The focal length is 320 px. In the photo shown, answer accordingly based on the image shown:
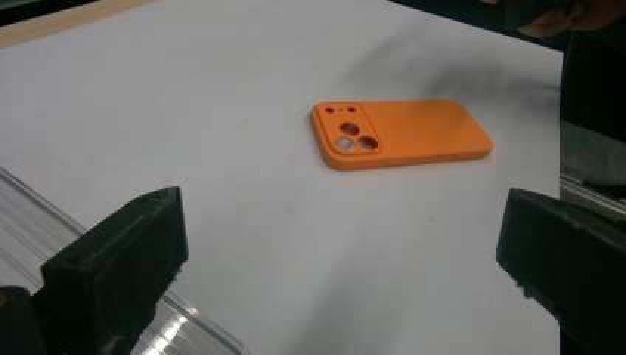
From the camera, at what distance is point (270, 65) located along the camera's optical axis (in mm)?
340

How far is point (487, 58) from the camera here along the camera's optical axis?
0.416 m

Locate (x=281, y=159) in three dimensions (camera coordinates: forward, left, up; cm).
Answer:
(24.9, 2.5, 1.4)

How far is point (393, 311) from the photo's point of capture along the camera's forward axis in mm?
179

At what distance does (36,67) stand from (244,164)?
225mm

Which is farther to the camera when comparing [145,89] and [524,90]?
[524,90]

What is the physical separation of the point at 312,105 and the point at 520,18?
0.558ft

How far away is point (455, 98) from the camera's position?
34.1 cm

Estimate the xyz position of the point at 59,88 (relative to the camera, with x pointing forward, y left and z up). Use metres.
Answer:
(0.274, 0.218, 0.077)

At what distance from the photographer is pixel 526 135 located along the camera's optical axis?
1.024 feet

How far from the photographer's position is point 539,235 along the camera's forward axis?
7.1cm

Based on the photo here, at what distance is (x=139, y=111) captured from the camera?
0.266 m

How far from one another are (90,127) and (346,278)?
0.223m

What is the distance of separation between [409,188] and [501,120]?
0.158 meters

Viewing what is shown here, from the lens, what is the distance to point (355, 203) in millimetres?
228

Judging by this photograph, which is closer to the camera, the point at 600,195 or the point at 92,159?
the point at 92,159

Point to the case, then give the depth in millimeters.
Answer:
(402, 133), 269 millimeters

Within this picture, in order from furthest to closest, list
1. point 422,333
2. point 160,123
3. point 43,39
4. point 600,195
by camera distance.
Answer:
point 600,195, point 43,39, point 160,123, point 422,333
